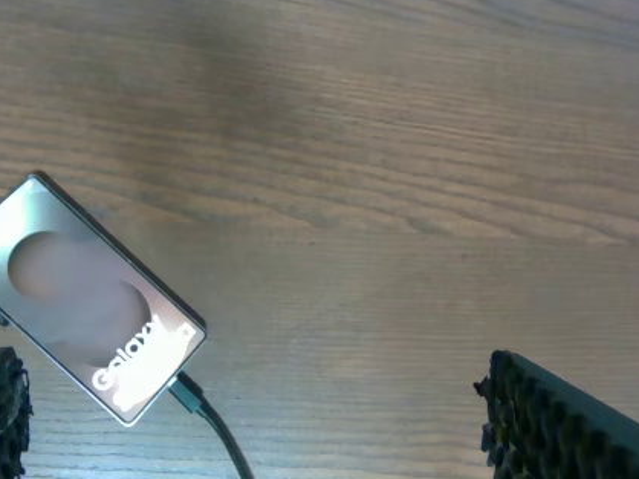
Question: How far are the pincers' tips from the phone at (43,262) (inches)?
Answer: 10.9 inches from the fingertips.

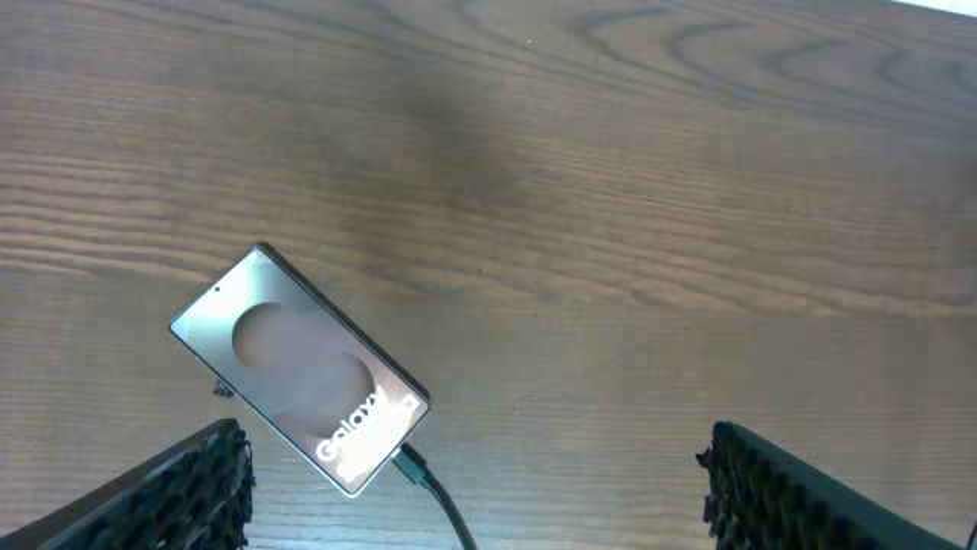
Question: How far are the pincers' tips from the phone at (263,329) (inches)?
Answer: 11.0 inches from the fingertips.

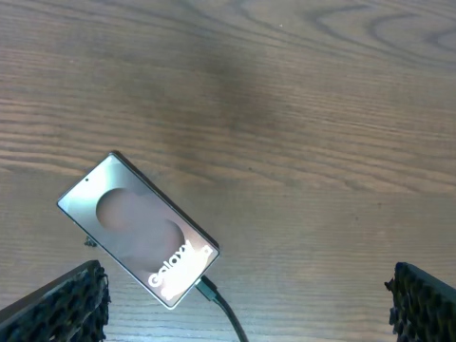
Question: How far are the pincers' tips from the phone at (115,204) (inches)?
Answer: 11.0 inches from the fingertips.

